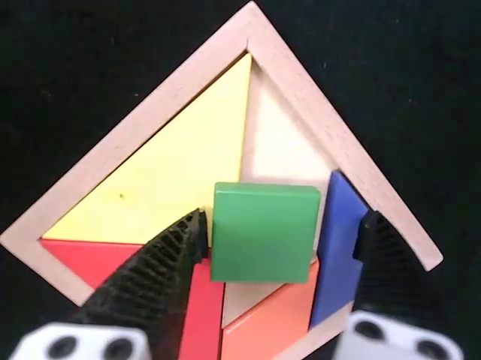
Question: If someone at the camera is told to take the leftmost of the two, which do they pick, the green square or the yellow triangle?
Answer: The yellow triangle

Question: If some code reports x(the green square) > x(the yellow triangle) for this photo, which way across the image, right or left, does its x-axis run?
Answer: Right

